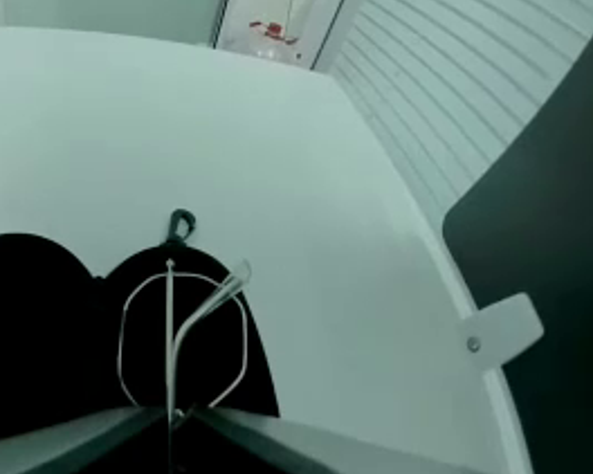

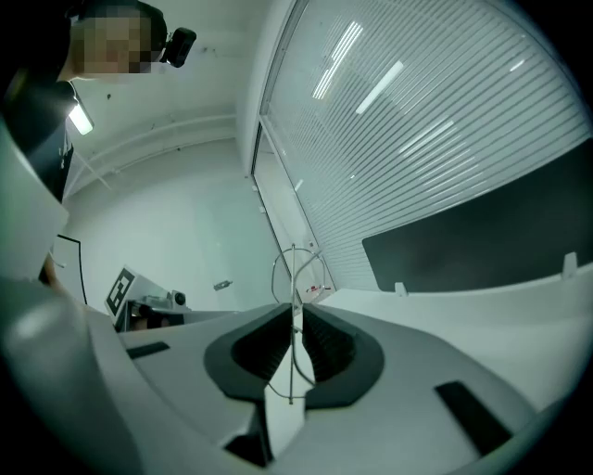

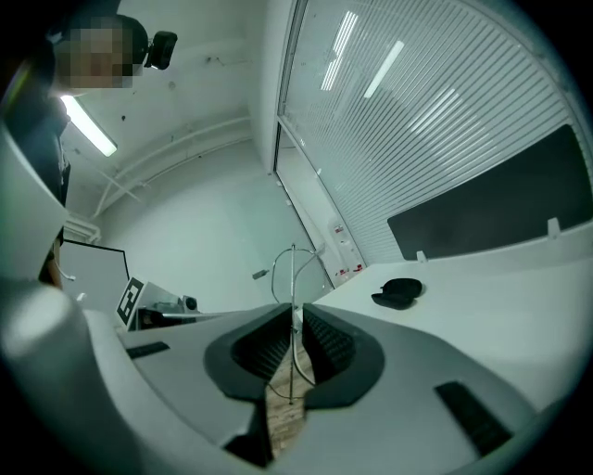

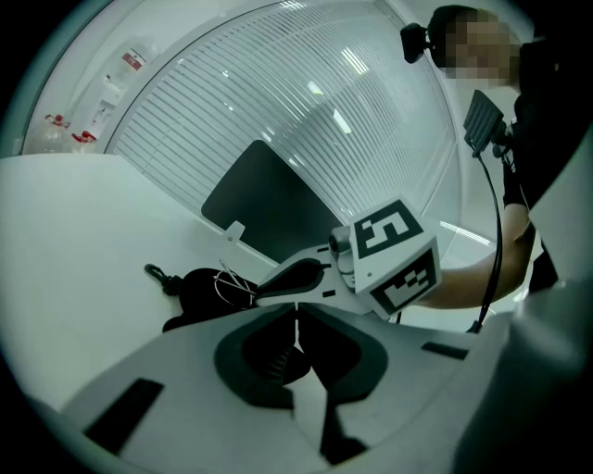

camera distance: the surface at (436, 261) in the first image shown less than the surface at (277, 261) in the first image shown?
no
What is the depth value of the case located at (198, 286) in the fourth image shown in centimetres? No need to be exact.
Looks like 14 centimetres.
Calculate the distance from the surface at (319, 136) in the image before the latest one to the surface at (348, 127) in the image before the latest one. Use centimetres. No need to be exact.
My estimate is 28 centimetres.
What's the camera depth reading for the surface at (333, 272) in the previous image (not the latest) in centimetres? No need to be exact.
It's roughly 192 centimetres from the lens.
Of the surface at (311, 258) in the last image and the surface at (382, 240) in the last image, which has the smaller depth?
The surface at (382, 240) in the last image is in front.
